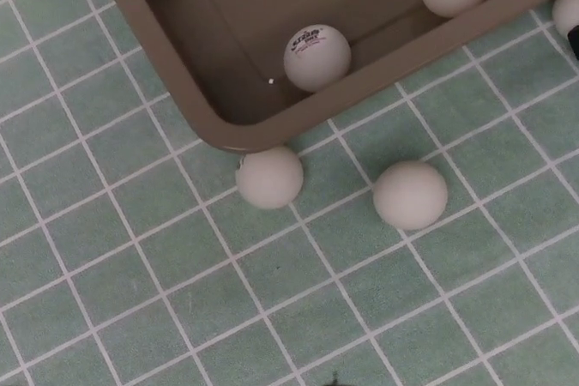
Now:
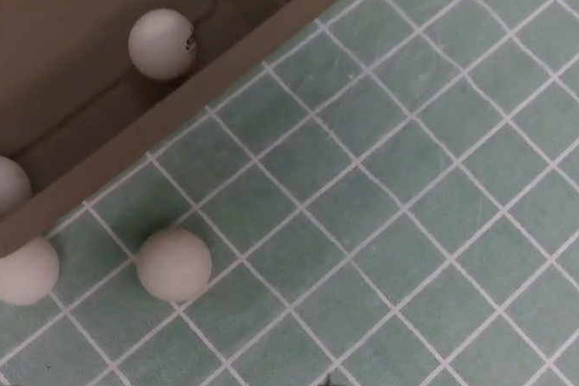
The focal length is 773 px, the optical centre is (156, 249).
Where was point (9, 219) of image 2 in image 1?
[274, 118]
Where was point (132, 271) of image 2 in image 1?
[368, 197]
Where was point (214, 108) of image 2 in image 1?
[478, 58]
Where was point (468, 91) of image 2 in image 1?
out of view
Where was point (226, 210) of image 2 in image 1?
[472, 156]
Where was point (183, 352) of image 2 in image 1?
[404, 278]
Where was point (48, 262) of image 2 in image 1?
[293, 177]
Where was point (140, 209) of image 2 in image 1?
[387, 144]
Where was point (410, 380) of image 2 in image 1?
out of view
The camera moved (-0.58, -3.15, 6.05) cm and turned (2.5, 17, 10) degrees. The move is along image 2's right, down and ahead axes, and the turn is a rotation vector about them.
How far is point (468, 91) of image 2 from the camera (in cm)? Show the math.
Same point in image 1: out of view, so can't triangulate
Depth ≈ 48.6 cm
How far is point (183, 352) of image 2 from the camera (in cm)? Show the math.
Same point in image 1: (404, 278)
Lens distortion: small
With the camera's turn undone = (404, 278) rotated by (-2.5, -17, -10) degrees = (172, 288)
Parallax in y = 288 − 352 = -64 px
Pixels from centre = 288 − 249 = 39 px
Depth = (focal length × move down − pixels from centre × move ahead) ÷ parallax = (773 × (-3.15) − 39 × 6.05) ÷ (-64) = (-2434.95 − 235.95) ÷ (-64) = -2670.9 ÷ (-64) = 41.7 cm
